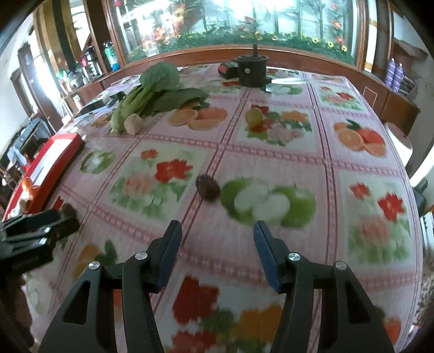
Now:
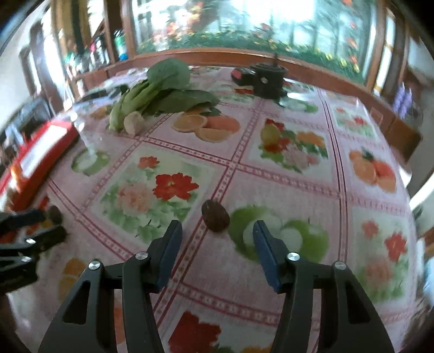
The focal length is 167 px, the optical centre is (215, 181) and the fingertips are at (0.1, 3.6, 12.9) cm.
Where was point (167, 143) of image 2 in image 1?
[164, 136]
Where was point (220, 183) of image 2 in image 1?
[211, 162]
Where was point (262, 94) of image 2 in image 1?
[248, 83]
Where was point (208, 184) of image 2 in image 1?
[201, 164]
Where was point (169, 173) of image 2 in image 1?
[167, 160]
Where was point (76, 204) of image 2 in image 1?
[88, 198]
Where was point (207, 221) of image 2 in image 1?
[201, 192]
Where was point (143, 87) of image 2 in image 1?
[138, 92]
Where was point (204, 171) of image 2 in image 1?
[198, 155]
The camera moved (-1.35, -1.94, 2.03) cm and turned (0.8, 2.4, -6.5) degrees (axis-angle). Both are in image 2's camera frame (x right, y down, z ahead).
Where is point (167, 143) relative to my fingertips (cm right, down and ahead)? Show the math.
In image 1: (164, 136)
Lens distortion: too large to triangulate
Depth ≈ 18.7 cm
Right of the camera ≈ -5.6 cm
Down from the camera ≈ -4.4 cm
From the fingertips = (right, down, depth) - fingertips = (-5.6, -4.4, 18.7) - (0.1, 3.6, 12.9) = (-5.7, -8.0, 5.8) cm
Would closing now pinch that exact spot? no
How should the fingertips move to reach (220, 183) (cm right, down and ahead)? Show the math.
In image 1: (211, 162)
Lens distortion: small
With the camera's turn undone = (211, 162) rotated by (-0.8, -2.4, 6.5) degrees = (206, 164)
Shift in y = 164 - 183 = -19 px
Pixels from centre = 164 - 181 = -17 px
Depth = (focal length * move down - pixels from centre * move ahead) / shift = (167 * (-1.94) - (-17) * 2.03) / (-19) = (-323.98 - (-34.51)) / (-19) = -289.47 / (-19) = 15.2 cm
Right of the camera = (x - centre x) * depth / focal length = (220 - 215) * 15.2 / 167 = 0.5 cm
Down from the camera = (y - centre y) * depth / focal length = (183 - 181) * 15.2 / 167 = 0.2 cm
From the fingertips = (right, down, depth) - fingertips = (0.5, 0.2, 15.2) - (0.1, 3.6, 12.9) = (0.4, -3.4, 2.3) cm
Would closing now pinch that exact spot? no
